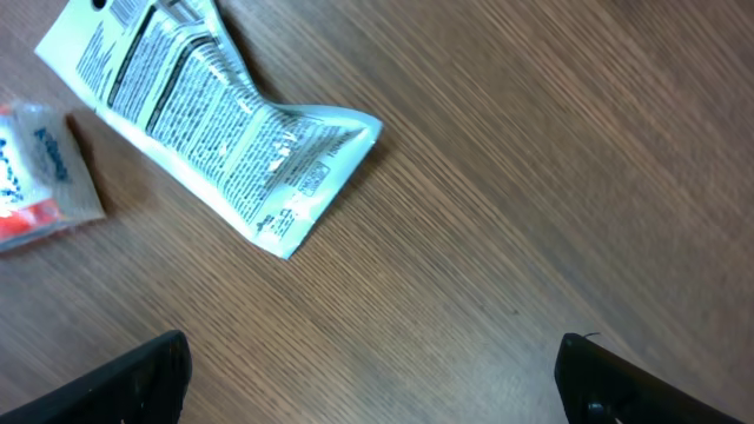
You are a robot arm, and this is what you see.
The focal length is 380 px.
In 3D, how far are the fingertips from the packet near (x=48, y=194)?
[A] 5.8 inches
[B] 9.5 inches
Answer:
[A]
